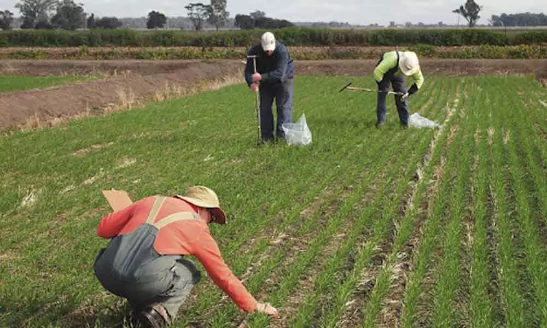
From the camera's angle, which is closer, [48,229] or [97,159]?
[48,229]

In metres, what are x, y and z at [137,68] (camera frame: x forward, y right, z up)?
(37.50, -8.07, 5.67)

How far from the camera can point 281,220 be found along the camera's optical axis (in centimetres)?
617

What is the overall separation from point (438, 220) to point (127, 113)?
31.3 feet

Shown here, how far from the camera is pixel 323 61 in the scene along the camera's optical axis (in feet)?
125

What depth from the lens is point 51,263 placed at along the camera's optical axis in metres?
4.88

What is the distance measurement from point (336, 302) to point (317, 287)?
314 millimetres

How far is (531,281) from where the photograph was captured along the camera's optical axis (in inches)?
180

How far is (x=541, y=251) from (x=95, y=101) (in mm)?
14370

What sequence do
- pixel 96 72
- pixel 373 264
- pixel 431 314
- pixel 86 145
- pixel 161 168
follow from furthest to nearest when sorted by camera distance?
pixel 96 72 → pixel 86 145 → pixel 161 168 → pixel 373 264 → pixel 431 314

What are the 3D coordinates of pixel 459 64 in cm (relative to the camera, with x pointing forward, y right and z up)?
(3519, 1035, 553)

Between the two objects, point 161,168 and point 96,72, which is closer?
point 161,168

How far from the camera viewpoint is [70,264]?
4.81 m

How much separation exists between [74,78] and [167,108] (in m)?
13.0

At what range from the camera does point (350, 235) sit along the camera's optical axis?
5594 mm

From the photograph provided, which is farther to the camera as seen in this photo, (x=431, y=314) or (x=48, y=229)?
(x=48, y=229)

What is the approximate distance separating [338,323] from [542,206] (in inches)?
133

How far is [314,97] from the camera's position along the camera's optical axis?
1802 cm

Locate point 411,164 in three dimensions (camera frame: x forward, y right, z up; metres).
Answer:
(8.60, 1.87, 0.00)

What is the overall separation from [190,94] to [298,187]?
1336 cm

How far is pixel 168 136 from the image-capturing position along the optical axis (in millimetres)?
10906

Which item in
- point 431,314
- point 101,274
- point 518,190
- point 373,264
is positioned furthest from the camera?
point 518,190

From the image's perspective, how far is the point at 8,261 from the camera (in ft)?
16.2
